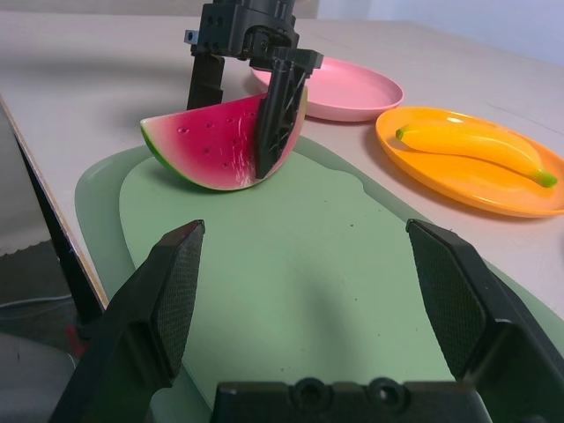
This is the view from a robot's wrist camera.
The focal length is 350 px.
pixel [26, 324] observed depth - 95.8 cm
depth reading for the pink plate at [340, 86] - 46.5 cm
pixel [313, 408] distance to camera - 6.0 cm
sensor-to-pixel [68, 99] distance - 34.8 cm
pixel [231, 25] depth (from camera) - 23.0 cm
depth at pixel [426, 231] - 11.3 cm
